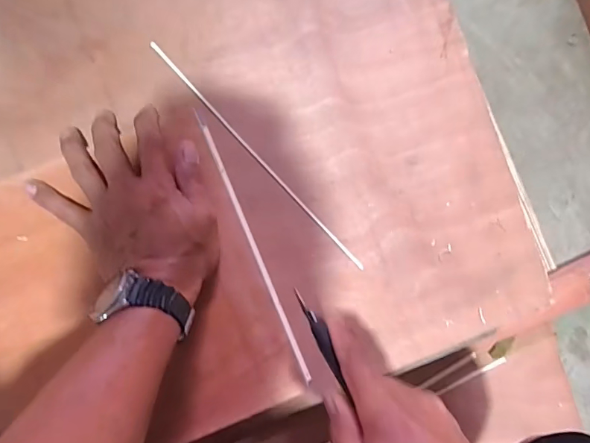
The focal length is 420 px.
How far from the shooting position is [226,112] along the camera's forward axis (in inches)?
15.33

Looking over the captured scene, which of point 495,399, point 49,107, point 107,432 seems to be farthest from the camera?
point 495,399

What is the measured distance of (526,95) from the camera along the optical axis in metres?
0.616

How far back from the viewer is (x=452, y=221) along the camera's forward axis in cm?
40.8

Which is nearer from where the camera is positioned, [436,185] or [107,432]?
[107,432]

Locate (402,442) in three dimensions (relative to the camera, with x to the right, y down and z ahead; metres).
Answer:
(0.059, 0.122, 0.232)

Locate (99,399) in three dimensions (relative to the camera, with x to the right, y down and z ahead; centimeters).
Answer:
(-11.5, 10.5, 24.8)

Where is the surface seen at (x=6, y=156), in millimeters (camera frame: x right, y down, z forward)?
(-260, -58, 379)

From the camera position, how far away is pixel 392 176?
1.322ft

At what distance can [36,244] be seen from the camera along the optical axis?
1.199 ft

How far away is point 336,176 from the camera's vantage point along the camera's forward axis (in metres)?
0.400

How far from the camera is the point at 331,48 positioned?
0.397m

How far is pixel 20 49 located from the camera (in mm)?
376

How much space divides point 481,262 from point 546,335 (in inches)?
10.27

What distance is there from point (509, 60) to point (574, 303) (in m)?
0.358

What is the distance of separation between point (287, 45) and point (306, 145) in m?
0.094

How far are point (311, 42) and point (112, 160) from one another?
21.0 cm

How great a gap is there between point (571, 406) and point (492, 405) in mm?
116

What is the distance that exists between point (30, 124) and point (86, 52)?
82 mm

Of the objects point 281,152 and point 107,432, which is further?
point 281,152

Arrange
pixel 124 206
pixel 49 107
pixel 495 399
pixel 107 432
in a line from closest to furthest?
pixel 107 432 → pixel 124 206 → pixel 49 107 → pixel 495 399

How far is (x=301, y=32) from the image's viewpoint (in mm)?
394

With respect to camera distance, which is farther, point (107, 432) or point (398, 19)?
point (398, 19)
